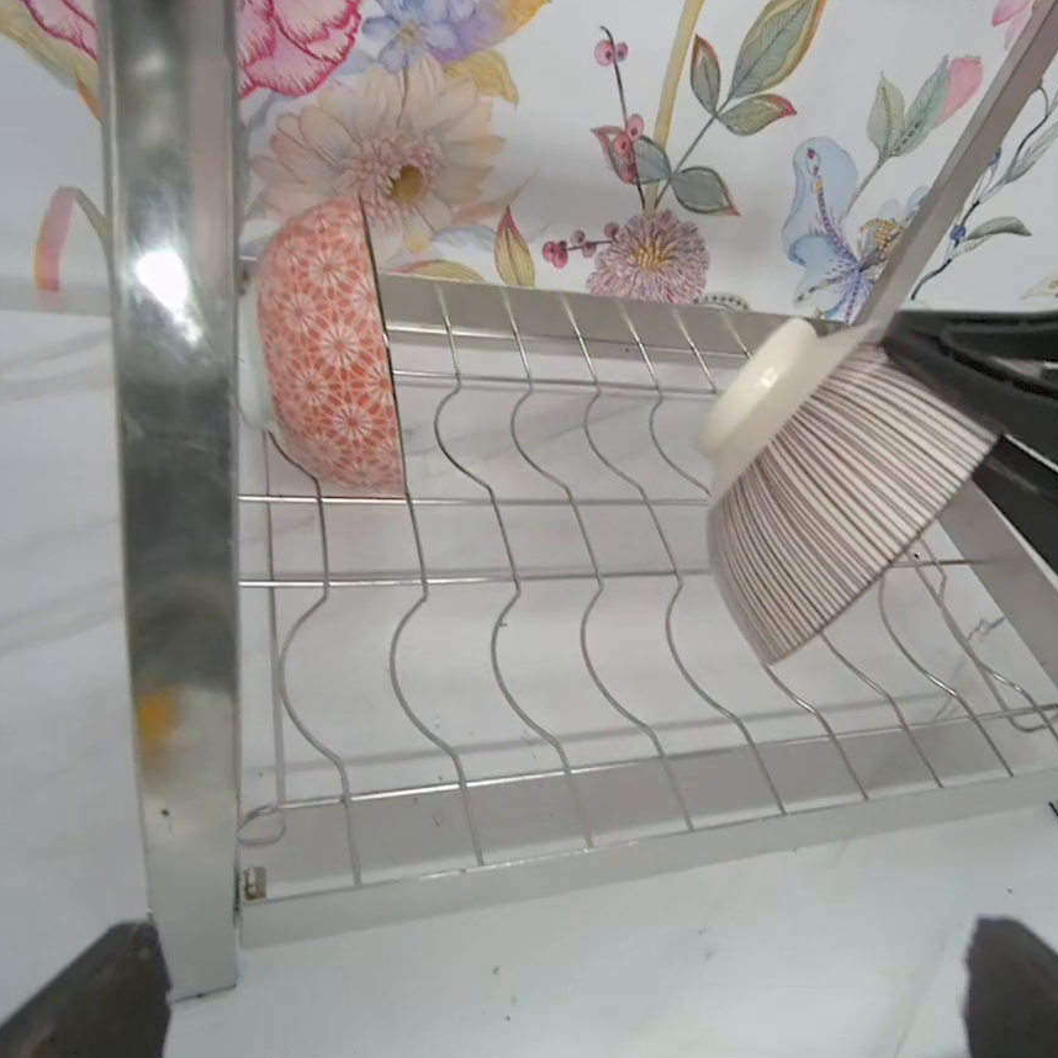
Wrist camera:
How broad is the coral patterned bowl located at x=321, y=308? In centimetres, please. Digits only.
4.5

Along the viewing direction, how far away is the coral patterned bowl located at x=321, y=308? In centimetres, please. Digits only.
28.9

